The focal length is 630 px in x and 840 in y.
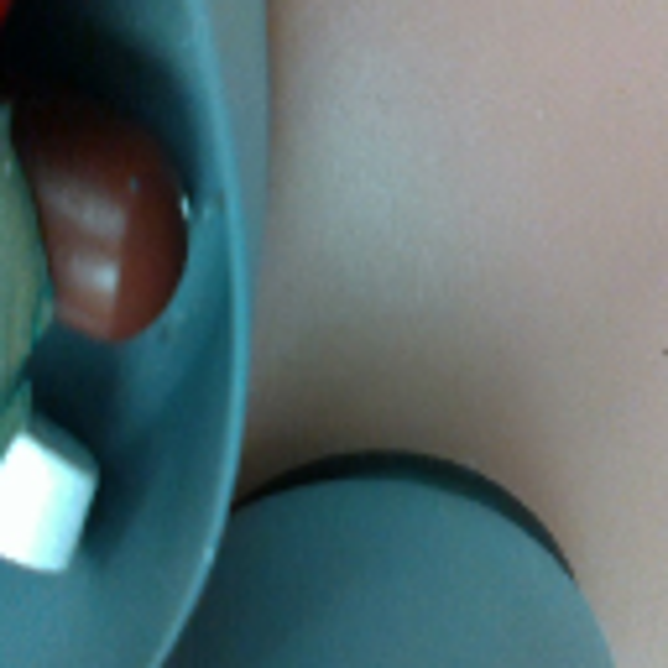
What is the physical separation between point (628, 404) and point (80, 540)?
0.297 ft

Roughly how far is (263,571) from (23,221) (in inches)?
1.91

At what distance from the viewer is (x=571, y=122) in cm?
9.0

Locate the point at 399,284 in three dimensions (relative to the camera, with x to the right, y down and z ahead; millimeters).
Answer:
(10, -7, 99)

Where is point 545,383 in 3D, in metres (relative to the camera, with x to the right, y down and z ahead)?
(0.035, 0.005, 0.106)

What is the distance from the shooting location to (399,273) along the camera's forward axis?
9.8 centimetres

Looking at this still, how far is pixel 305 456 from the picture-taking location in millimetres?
110

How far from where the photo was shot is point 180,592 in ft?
0.246

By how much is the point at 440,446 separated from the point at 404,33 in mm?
52

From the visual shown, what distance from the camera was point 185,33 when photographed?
0.271 ft

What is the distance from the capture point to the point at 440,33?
0.085 metres

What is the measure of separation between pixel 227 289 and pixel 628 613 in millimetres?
96

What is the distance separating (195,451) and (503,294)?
5.0 cm

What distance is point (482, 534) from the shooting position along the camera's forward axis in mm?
99

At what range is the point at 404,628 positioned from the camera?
86 millimetres

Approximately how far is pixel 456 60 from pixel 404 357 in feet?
0.116

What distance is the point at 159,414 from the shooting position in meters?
0.096

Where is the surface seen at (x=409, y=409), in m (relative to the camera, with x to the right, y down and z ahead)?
(0.013, 0.009, 0.107)
